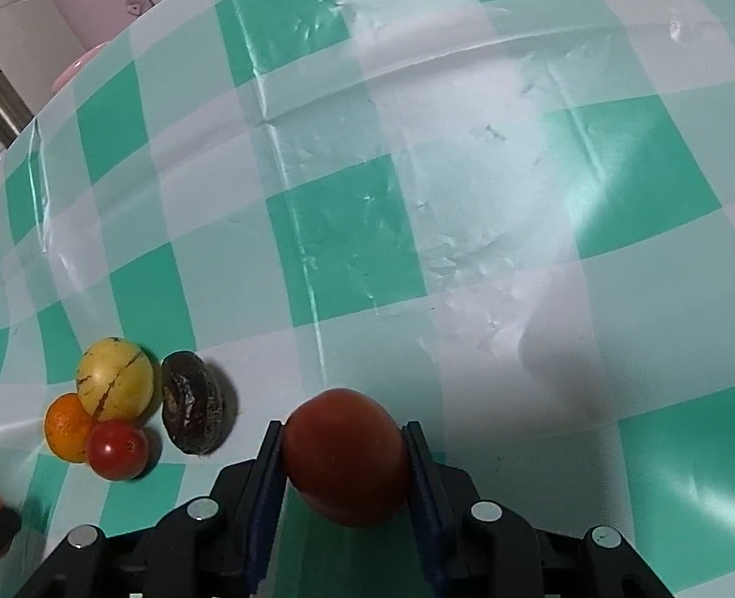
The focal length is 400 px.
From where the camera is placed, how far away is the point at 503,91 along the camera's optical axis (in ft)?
0.431

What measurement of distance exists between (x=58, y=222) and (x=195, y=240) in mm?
121

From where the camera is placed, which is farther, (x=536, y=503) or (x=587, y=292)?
(x=587, y=292)

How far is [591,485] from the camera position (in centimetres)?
9.3

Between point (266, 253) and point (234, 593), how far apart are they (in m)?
0.133

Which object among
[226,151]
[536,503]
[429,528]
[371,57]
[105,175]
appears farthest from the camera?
[105,175]

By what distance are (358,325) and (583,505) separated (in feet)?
0.332

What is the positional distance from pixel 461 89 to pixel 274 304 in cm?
11.6

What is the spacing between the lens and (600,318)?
112 millimetres

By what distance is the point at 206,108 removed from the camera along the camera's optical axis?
0.533ft

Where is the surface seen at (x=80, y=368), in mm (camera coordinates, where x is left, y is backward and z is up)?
(143, -161, -32)

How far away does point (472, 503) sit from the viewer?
7.9cm

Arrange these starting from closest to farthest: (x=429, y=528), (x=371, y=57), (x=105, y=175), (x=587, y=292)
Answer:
(x=429, y=528), (x=587, y=292), (x=371, y=57), (x=105, y=175)

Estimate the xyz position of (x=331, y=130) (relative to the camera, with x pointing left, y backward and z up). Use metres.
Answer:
(0.014, -0.151, 0.068)

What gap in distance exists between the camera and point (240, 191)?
0.165m

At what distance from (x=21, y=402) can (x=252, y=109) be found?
265 millimetres

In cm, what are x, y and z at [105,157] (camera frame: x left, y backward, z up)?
(14.5, -18.2, 8.3)

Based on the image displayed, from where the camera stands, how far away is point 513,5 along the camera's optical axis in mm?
124

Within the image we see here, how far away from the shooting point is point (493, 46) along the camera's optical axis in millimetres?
130

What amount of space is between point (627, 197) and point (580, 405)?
0.241 ft

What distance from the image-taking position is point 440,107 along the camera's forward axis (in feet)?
0.455

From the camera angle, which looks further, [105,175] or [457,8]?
[105,175]

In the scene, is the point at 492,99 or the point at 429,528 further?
the point at 492,99
